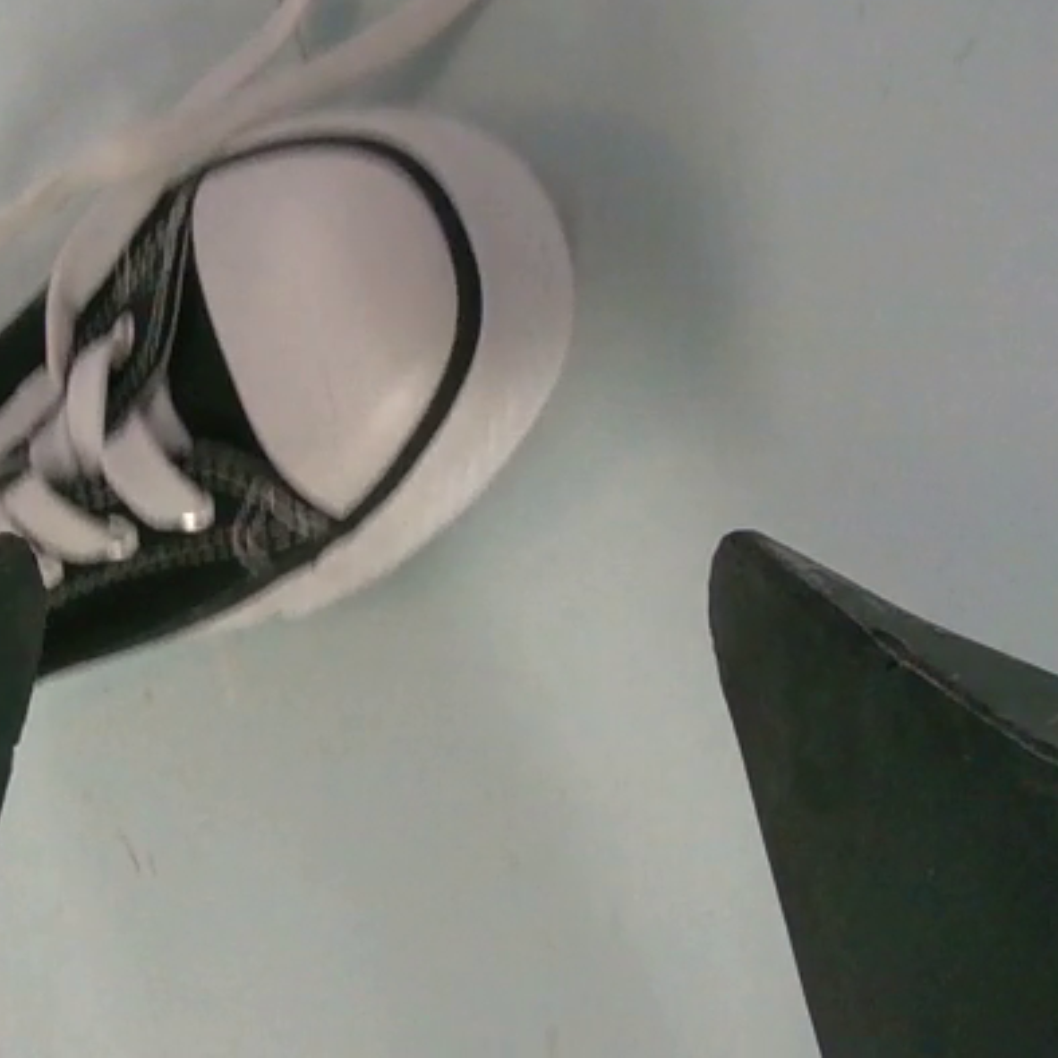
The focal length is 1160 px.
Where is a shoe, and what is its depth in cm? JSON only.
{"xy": [259, 393], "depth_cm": 19.9}
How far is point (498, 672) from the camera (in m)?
0.226
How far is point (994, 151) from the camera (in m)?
0.185
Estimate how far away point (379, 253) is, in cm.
19.1
